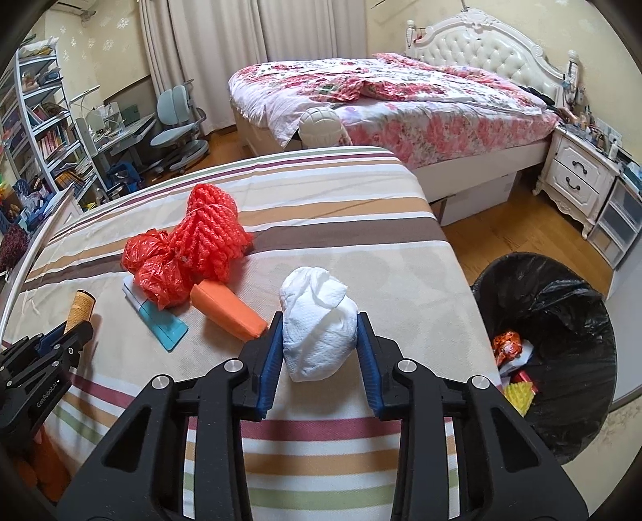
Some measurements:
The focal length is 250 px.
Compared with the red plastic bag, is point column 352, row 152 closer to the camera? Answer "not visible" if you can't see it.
No

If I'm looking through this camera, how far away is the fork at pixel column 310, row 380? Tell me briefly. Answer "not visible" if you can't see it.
not visible

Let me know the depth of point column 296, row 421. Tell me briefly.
Roughly 109 millimeters.

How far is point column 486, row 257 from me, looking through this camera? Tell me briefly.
Somewhere near 934 millimeters.

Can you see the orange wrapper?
Yes

